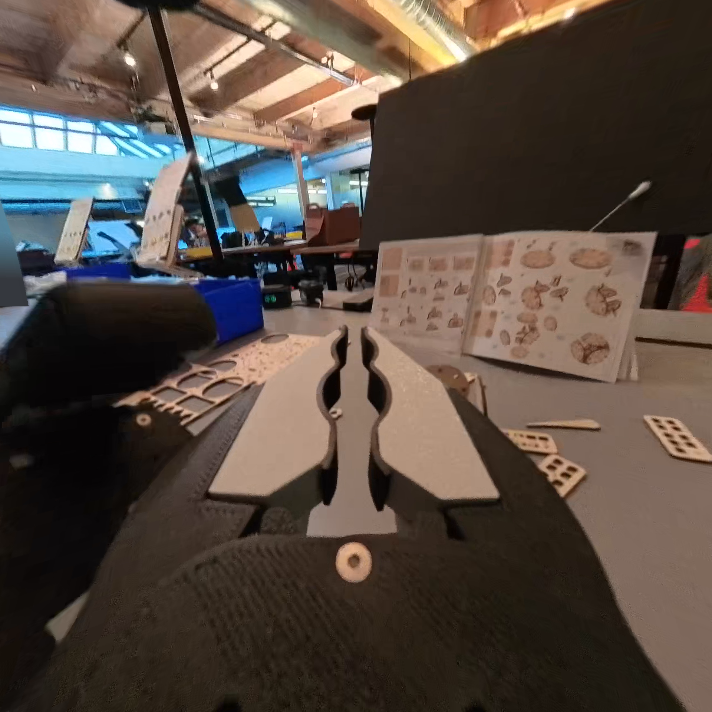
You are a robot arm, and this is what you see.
1. Can you measure the blue bin near (235, 308) to the open booklet near (501, 304)?
46.1 cm
2. In terms of distance to the camera, which is greater: the desk near (635, 520) or the open booklet near (501, 304)?
the open booklet
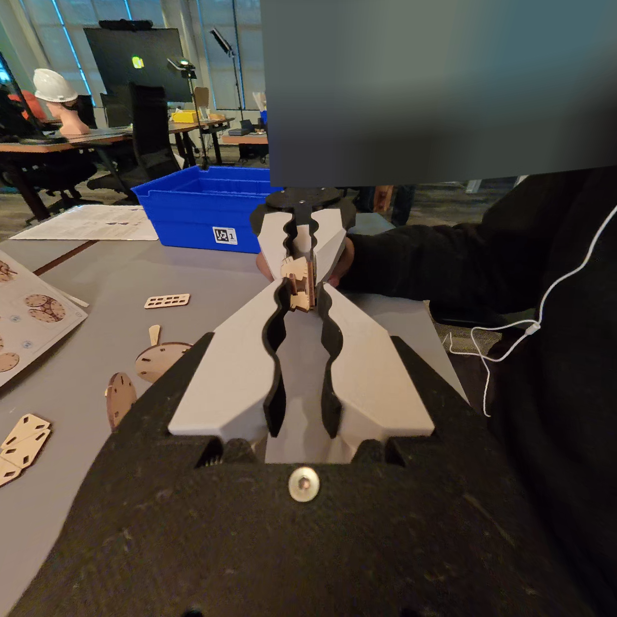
3. Can you measure point (430, 355) to point (29, 419)?
37.4 cm
4. In terms of distance to the camera, which is greater: point (551, 478) or point (138, 230)?
point (138, 230)
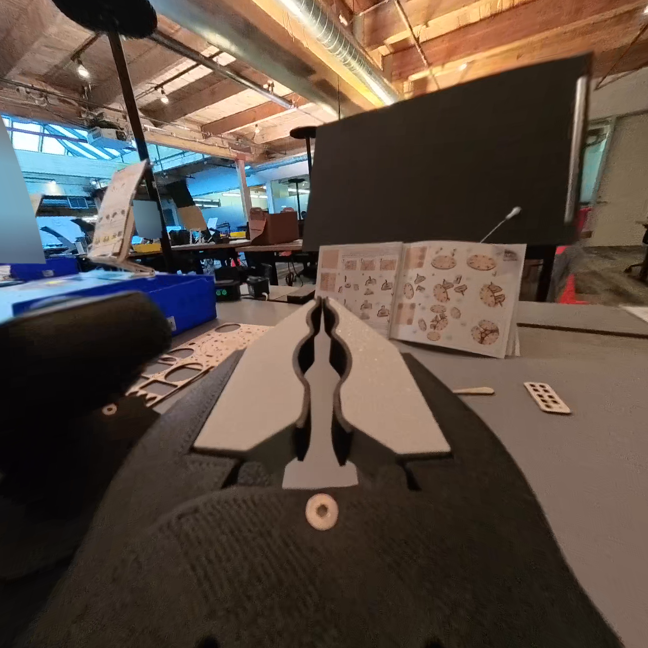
5. Can you measure the little wooden stick near (473, 390) to the blue bin near (175, 298)?
53.8 cm
6. In terms of distance to the camera, which is greater: point (478, 19) or the punched-out wooden sheet near (196, 354)?
point (478, 19)
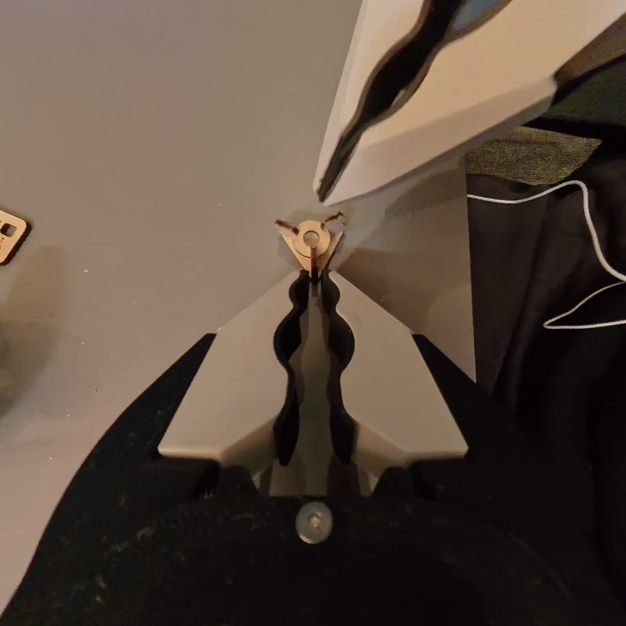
7. Can you measure the grey tabletop near (108, 96) to point (518, 43)?
20.2 cm
8. In terms of distance to the camera, which is greater: the grey tabletop near (108, 96) or point (216, 344)?
the grey tabletop near (108, 96)
